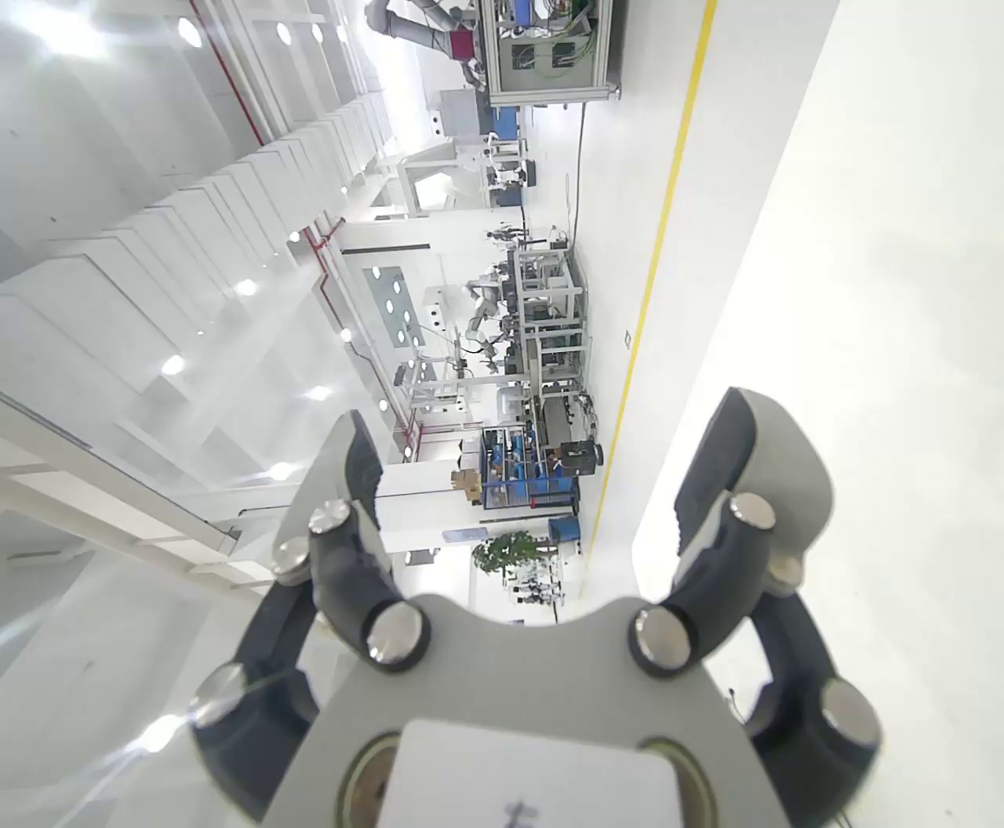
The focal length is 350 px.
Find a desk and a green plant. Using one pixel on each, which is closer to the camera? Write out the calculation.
Desk: at (903, 274), depth: about 18.9 cm
Green plant: at (510, 553), depth: about 557.7 cm
Depths: 18.9 < 557.7
Closer to the camera: desk
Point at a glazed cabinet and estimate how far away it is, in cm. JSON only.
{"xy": [548, 47], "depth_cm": 240.9}
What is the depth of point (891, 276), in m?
0.195
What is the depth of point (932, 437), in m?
0.183
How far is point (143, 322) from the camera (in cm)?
262.6
